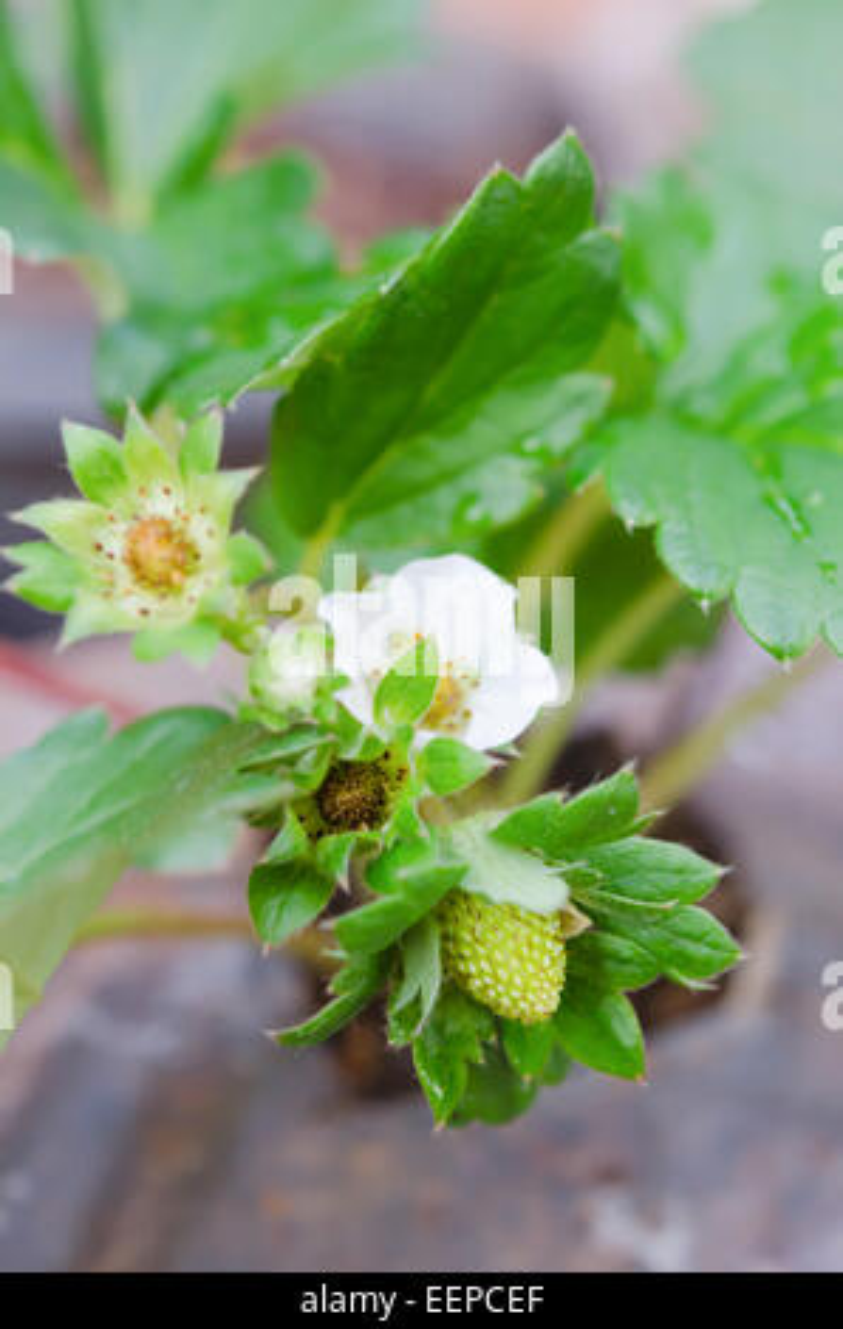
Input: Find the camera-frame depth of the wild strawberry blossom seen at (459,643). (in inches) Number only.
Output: 8
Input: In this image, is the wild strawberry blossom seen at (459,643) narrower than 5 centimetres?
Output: yes
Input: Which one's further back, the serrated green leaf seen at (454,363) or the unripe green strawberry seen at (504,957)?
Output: serrated green leaf
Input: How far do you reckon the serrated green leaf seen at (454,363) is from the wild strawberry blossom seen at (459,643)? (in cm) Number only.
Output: 3
